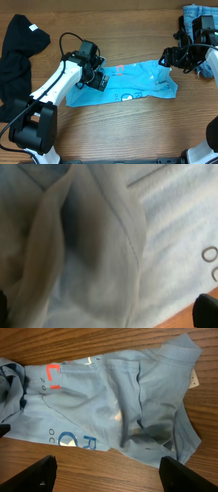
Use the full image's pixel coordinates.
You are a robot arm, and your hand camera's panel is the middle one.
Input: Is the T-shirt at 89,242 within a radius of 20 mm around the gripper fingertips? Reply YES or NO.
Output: NO
